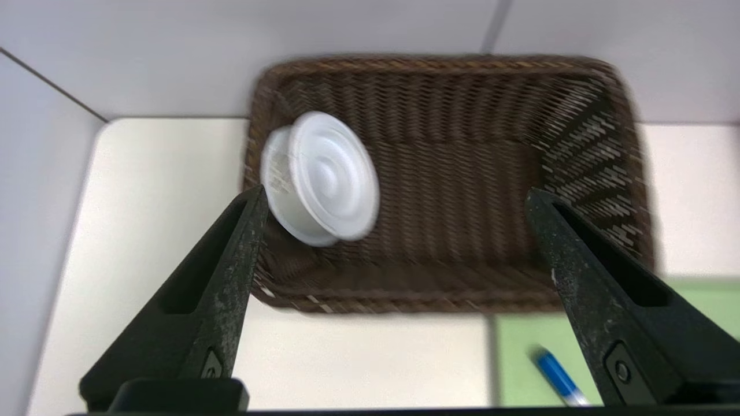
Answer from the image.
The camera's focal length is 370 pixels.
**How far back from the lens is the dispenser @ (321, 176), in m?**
roughly 0.318m

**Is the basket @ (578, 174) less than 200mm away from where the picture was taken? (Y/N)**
N

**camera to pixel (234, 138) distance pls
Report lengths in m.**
roughly 0.412m

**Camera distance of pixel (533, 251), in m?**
roughly 0.356m

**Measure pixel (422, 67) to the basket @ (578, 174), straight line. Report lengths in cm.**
roughly 16.9cm

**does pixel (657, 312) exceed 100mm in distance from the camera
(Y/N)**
N

